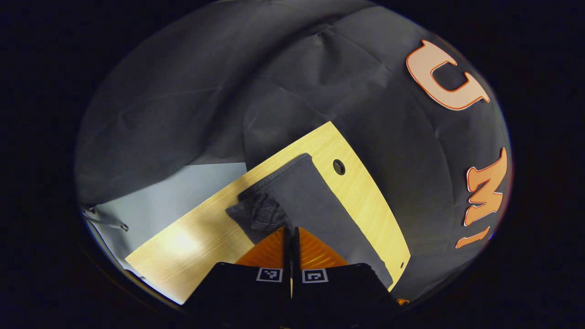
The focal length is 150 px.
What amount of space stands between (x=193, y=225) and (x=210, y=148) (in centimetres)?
74.9

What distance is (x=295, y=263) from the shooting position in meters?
0.08

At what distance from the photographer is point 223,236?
211mm

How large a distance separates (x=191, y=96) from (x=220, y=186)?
0.82 m

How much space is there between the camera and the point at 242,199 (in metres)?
0.25

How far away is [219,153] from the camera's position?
910 mm

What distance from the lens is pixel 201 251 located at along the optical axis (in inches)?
7.04

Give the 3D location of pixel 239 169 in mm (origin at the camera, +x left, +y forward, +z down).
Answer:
(430, 1125, 15)

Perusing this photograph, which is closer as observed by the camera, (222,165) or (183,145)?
(183,145)

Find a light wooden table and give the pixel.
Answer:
[361,192]

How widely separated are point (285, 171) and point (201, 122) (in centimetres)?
47.4

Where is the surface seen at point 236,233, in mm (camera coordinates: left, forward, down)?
(101, 224, 134)

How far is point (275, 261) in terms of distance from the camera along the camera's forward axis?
0.270 ft

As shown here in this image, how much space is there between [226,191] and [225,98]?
433 mm

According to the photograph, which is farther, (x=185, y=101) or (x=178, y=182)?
(x=178, y=182)

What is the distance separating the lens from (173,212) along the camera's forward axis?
28.85 inches

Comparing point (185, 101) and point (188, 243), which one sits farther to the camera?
point (185, 101)

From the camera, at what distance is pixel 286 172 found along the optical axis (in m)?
0.33
